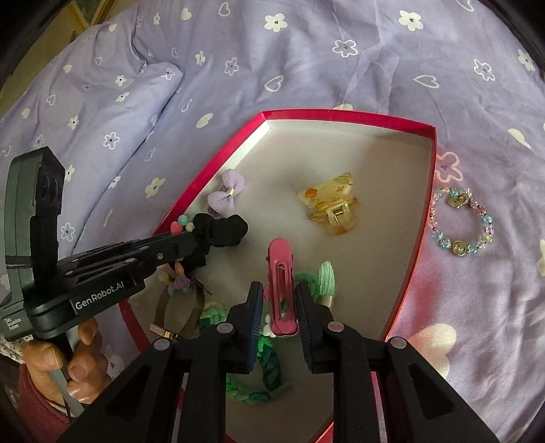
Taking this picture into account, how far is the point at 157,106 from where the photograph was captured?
423 mm

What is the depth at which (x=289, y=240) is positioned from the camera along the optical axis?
0.523 feet

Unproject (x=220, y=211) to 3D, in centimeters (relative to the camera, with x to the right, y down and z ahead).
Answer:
(-5.2, -2.1, 18.9)

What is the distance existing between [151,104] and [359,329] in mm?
629

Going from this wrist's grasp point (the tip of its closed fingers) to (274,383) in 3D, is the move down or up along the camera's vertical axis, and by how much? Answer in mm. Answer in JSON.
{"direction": "down", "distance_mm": 51}

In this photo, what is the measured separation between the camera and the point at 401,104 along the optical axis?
18.3 centimetres

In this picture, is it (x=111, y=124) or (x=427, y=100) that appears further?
(x=111, y=124)

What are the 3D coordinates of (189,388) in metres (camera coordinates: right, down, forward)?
(-0.026, 0.046, 0.046)

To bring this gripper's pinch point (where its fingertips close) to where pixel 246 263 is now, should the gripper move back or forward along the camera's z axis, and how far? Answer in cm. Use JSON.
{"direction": "forward", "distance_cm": 3.2}

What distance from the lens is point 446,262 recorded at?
104 mm

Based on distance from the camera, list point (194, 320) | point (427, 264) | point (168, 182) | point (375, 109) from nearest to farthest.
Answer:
1. point (427, 264)
2. point (194, 320)
3. point (375, 109)
4. point (168, 182)

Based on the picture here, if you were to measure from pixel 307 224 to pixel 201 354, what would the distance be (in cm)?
12.2

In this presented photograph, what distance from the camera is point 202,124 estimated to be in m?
0.325

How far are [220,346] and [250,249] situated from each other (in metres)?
0.103

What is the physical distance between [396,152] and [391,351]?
171 mm

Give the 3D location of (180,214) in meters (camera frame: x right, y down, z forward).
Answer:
(-0.101, -0.020, 0.203)

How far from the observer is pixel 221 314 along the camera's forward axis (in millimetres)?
130

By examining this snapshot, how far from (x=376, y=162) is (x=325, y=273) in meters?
0.119

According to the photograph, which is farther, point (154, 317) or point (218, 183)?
point (218, 183)

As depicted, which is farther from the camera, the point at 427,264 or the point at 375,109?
the point at 375,109

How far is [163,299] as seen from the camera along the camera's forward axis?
166 millimetres

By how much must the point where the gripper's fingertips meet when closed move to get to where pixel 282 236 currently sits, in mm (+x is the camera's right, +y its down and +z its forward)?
(3, -34, 34)

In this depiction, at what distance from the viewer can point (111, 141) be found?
0.355 meters

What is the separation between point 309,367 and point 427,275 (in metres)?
0.095

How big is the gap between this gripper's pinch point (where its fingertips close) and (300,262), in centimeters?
2.8

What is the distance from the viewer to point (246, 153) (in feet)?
0.796

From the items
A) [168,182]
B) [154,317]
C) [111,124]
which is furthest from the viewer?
[111,124]
